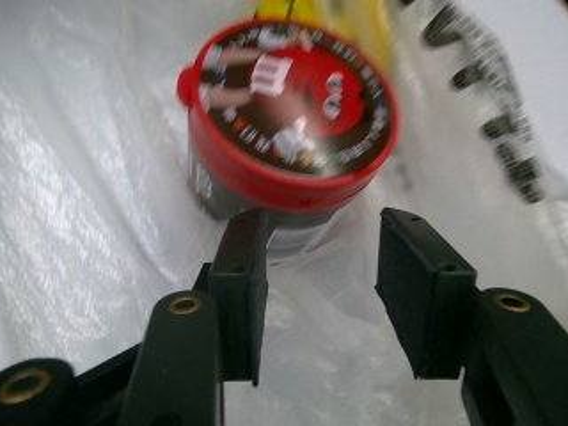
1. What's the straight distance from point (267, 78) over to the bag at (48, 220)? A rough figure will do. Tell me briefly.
Straight line: 4 inches.
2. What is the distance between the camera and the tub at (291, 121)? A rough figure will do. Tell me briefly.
Close to 4 inches.
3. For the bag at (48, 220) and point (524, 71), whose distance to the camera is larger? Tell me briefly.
That's point (524, 71).
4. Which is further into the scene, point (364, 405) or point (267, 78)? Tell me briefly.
That's point (364, 405).
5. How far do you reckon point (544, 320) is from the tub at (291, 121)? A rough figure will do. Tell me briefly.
~3 inches
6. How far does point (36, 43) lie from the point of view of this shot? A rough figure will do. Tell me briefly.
7 inches.
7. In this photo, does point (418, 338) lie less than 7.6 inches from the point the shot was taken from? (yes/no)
yes
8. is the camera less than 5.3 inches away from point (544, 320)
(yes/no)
yes
